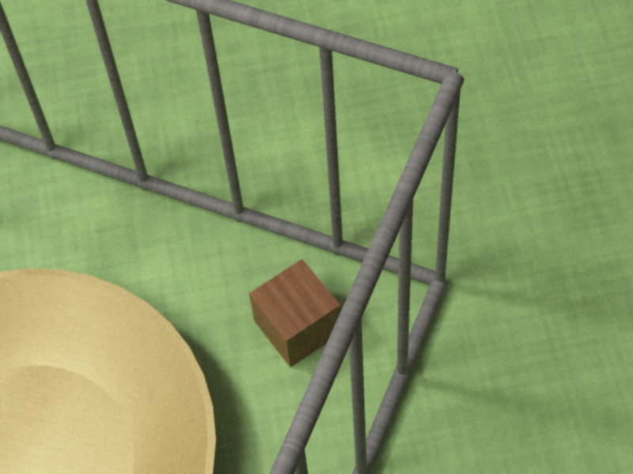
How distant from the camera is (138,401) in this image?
0.56m

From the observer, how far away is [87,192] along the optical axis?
2.016ft

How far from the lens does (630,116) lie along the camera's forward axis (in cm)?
62.1

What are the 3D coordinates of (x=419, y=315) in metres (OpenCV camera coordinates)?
(0.043, 0.033, 0.569)

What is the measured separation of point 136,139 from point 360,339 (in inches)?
7.47

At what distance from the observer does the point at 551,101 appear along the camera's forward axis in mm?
627

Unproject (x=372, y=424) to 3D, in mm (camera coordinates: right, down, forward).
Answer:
(22, 75, 549)

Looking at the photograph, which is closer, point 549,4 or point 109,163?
point 109,163

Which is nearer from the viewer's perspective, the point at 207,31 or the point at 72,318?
the point at 207,31

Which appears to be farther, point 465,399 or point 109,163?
point 109,163

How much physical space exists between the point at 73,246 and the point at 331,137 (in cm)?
14.9

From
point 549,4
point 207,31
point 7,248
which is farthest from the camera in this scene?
point 549,4

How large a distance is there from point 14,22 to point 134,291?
0.16 m

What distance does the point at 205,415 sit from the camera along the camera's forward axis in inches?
20.99

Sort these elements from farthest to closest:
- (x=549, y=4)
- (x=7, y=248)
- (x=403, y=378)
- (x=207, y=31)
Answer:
(x=549, y=4) > (x=7, y=248) > (x=403, y=378) > (x=207, y=31)

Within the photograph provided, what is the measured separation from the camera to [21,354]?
0.57m

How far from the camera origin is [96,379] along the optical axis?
56.4 centimetres

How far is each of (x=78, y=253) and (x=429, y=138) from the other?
0.22 m

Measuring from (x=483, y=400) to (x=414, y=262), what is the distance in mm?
69

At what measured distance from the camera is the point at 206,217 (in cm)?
60.5

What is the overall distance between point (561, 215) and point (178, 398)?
0.18m

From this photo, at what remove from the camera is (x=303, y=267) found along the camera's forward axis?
0.56 meters

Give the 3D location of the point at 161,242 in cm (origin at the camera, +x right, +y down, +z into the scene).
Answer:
(-6.8, 0.3, 60.0)
